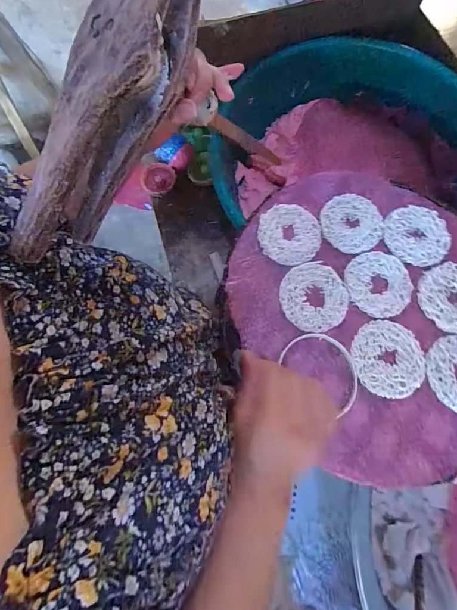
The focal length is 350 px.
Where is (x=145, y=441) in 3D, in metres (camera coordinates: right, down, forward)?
(-0.053, 0.083, 0.271)

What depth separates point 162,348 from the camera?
31.7cm

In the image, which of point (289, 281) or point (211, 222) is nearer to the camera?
point (289, 281)

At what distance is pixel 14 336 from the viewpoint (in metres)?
0.235

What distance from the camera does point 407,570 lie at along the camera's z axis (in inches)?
19.87

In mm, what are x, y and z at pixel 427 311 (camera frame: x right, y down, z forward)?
(241, -1, 418)

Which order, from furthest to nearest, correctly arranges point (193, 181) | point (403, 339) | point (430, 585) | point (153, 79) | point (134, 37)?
point (193, 181), point (430, 585), point (403, 339), point (153, 79), point (134, 37)

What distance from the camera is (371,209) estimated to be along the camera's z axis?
1.447ft

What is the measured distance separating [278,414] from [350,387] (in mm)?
126

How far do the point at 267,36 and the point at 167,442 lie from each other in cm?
54.9

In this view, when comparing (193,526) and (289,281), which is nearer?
(193,526)

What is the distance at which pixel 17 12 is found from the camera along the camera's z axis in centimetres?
93.7

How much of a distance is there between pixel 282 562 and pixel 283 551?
0.039ft

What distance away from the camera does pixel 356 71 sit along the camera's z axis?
1.680 feet

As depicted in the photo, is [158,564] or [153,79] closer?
[153,79]

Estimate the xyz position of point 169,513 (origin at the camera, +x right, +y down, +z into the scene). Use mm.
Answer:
(-36, 128, 278)

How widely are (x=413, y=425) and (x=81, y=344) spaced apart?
34.1 centimetres

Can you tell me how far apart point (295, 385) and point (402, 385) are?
15.1 centimetres

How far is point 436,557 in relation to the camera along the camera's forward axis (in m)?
0.504

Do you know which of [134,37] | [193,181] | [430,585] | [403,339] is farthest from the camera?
[193,181]

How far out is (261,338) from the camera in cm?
42.4

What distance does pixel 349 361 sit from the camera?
41.1 centimetres

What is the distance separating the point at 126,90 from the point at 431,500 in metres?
0.580
